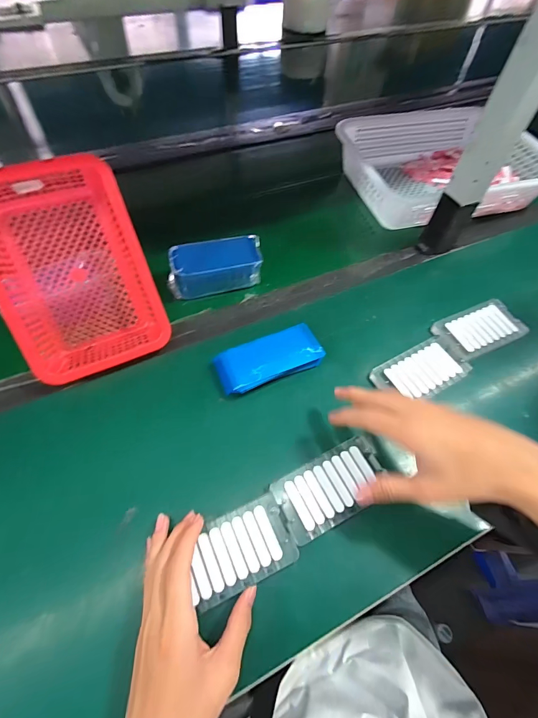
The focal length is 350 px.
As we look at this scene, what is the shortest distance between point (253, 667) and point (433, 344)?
0.401m

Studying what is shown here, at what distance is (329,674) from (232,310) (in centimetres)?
45.2

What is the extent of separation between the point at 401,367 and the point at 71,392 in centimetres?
41.2

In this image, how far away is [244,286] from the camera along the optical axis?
51.4cm

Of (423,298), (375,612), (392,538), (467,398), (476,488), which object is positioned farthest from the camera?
(467,398)

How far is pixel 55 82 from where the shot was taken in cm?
137.8

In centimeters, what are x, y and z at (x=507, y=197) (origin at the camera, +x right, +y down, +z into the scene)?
(43.0, -29.1, 63.1)

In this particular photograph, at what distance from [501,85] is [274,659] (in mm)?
639

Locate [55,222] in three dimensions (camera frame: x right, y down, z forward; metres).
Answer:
(-0.252, -0.161, 0.413)

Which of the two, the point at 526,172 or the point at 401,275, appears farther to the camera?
the point at 526,172

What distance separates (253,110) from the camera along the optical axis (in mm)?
1084

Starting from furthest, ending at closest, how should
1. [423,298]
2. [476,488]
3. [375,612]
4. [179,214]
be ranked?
1. [179,214]
2. [423,298]
3. [375,612]
4. [476,488]

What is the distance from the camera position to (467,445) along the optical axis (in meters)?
0.279

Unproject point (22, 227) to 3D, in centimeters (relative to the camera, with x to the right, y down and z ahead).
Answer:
(-28.2, -15.0, 40.0)

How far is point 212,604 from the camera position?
31.1 centimetres

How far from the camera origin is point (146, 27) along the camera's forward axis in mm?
1189

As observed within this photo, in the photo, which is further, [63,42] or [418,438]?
[63,42]

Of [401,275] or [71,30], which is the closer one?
[401,275]

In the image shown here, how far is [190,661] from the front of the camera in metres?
0.255

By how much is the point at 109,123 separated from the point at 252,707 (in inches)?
73.51

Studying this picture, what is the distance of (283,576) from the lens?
0.338 metres

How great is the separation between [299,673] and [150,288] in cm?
48.0

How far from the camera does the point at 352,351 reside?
0.474 m
